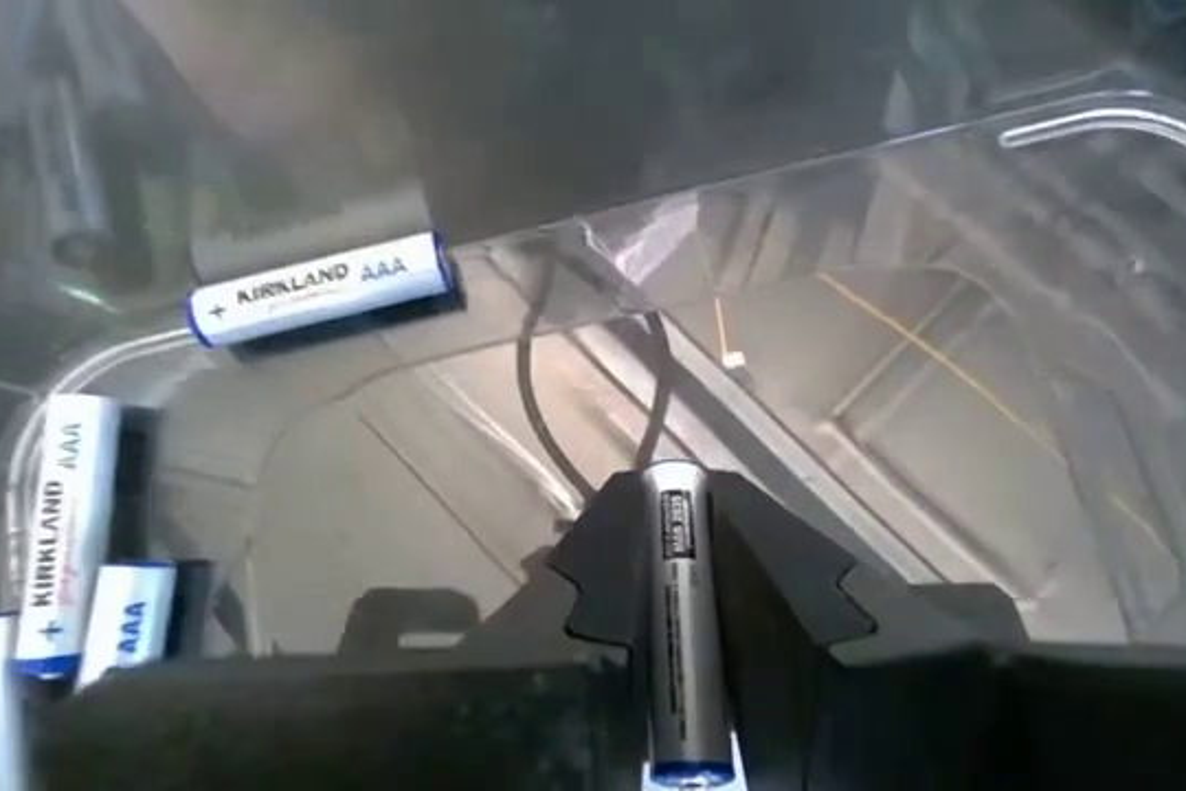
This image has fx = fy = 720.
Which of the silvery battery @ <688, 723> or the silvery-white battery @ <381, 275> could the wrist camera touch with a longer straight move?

the silvery-white battery

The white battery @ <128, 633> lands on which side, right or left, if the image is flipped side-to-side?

right

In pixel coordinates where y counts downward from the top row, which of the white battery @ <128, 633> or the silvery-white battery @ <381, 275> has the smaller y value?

the silvery-white battery

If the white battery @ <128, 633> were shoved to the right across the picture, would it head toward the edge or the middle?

the middle

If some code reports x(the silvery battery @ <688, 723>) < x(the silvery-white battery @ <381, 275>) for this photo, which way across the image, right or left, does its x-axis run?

left

